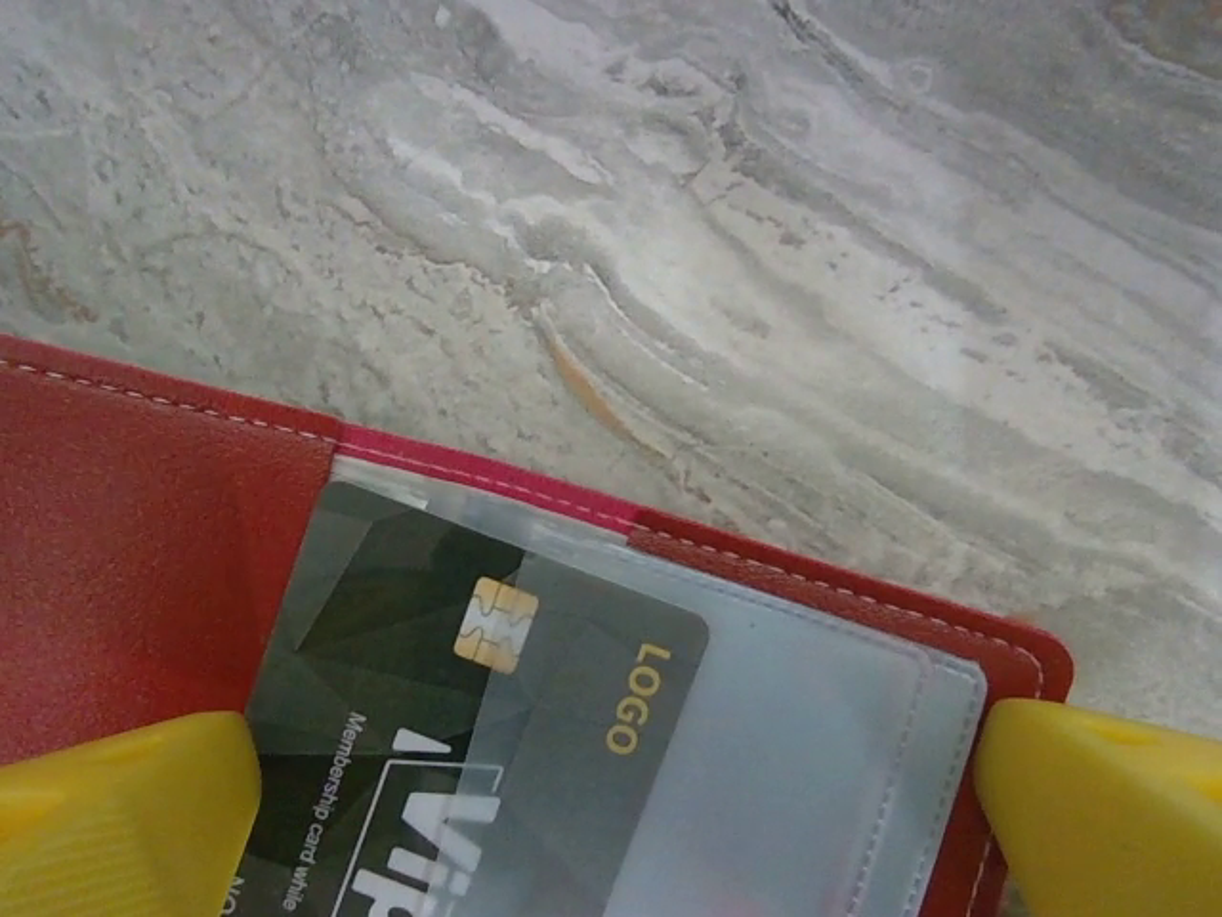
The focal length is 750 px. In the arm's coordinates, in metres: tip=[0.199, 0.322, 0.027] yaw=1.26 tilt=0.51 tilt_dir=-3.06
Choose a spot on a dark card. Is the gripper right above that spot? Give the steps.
Dark card: pixel (411, 631)
Spot straight below the gripper: (625, 735)
Gap right in the picture ~ -0.027 m
Gap up in the picture ~ 0.013 m
Picture right, in the arm's axes = (cos(yaw), sin(yaw)) = (cos(1.26), sin(1.26)) = (0.306, 0.952)
Picture up, in the arm's axes = (-sin(yaw), cos(yaw)) = (-0.952, 0.306)
Move = gap right * picture right + gap up * picture up = -0.027 * (0.306, 0.952) + 0.013 * (-0.952, 0.306) = (-0.021, -0.022) m
Goal = tip + move = (0.199, 0.322) + (-0.021, -0.022) = (0.178, 0.300) m
Length of the move = sqrt((-0.021)**2 + (-0.022)**2) = 0.030 m
Lined up (within 0.02 m)? 0.030 >= 0.02, so no
